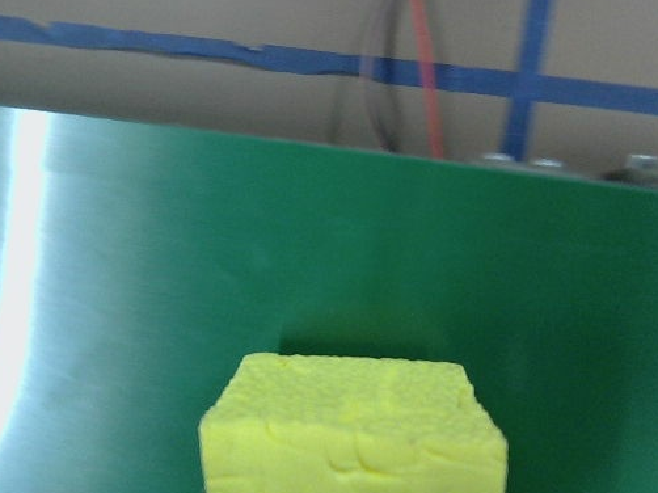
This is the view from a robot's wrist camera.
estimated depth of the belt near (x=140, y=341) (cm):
18.5
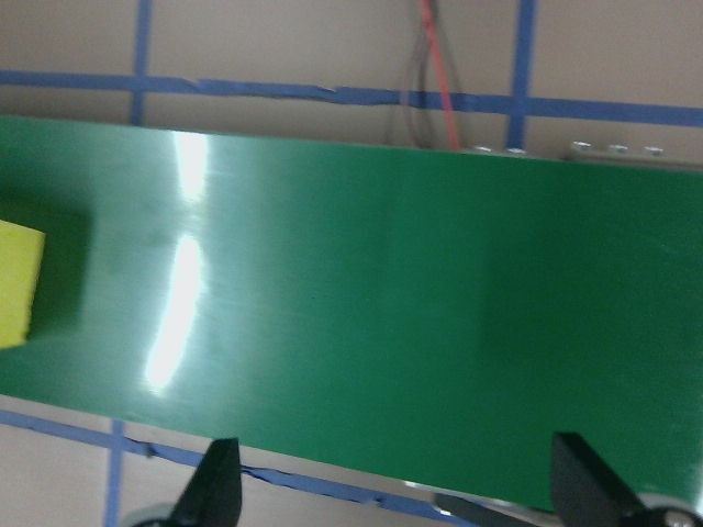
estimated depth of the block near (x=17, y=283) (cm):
26.0
